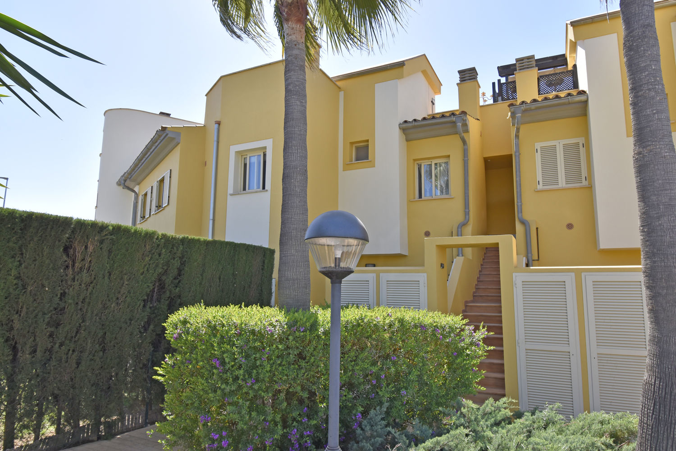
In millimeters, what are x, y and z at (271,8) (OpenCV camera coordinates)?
(-1215, -3966, 7727)

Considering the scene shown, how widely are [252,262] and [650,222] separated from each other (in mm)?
6703

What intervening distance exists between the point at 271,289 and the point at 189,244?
103 inches

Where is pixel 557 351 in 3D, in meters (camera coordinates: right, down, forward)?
(3.69, 2.11, 7.09)

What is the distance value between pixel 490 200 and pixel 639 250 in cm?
550

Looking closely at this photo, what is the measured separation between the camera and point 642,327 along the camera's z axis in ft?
21.6

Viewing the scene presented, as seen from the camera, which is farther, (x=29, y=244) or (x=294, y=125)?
(x=294, y=125)

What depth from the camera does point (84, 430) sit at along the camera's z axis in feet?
18.5

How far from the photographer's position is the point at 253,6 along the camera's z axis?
7.39 m

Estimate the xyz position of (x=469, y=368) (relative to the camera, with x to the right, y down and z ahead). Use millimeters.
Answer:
(1777, 1930, 5719)

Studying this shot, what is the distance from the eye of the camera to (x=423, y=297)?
27.2 ft

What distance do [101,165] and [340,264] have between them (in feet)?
70.5

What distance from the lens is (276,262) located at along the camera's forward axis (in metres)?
10.2

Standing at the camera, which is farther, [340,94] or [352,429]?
[340,94]

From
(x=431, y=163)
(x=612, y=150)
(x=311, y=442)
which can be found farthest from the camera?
(x=431, y=163)

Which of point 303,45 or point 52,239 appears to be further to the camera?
point 303,45

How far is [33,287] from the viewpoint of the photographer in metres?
5.06

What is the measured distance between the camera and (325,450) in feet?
11.5

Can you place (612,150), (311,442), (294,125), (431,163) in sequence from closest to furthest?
1. (311,442)
2. (294,125)
3. (612,150)
4. (431,163)

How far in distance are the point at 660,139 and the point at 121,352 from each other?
23.2ft

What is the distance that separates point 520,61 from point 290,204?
1067cm

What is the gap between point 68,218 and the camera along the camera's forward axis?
5473 millimetres

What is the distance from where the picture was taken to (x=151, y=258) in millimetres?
6457
